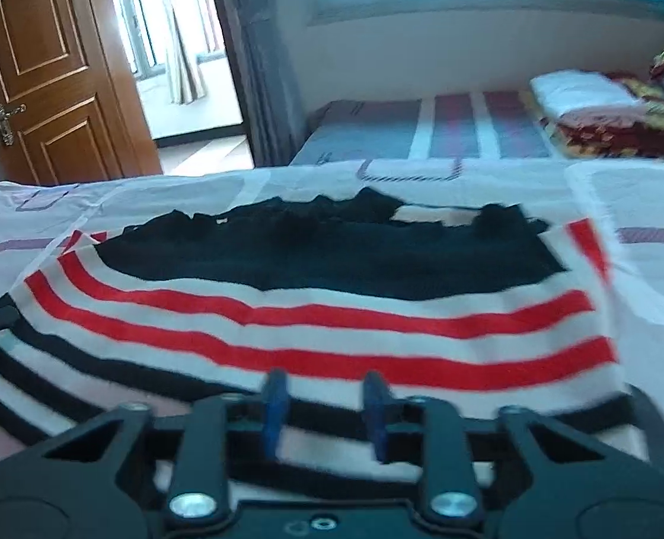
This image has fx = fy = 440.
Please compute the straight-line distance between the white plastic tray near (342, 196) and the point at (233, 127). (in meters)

I can't see the white plastic tray here.

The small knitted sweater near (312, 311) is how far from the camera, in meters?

0.26 m, roughly.

